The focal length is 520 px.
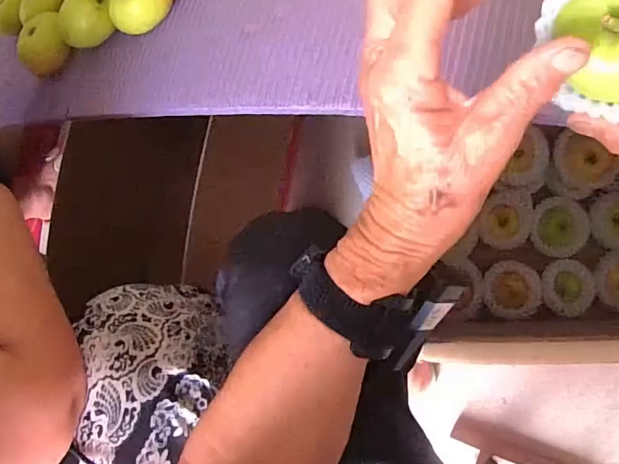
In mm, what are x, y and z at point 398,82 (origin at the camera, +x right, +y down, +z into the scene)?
(32, -58, 195)

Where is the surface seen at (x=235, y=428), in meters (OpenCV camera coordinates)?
(-0.046, 0.104, 0.273)

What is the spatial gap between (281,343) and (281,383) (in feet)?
0.07

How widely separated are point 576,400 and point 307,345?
0.57 meters

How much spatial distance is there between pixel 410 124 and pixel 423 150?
12 mm

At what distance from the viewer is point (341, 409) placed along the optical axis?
280 mm

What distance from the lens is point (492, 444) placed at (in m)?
0.66

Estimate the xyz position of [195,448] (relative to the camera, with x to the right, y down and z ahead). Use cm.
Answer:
(-7.7, 12.5, 29.3)

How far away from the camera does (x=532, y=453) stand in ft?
2.10

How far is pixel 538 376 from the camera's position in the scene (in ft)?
2.23

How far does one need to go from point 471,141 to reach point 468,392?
1.933 feet

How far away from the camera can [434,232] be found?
0.23 metres

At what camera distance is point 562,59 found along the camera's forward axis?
17.2 centimetres

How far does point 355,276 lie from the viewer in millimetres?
244

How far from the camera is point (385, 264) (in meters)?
0.24

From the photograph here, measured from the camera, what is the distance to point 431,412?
2.270 ft
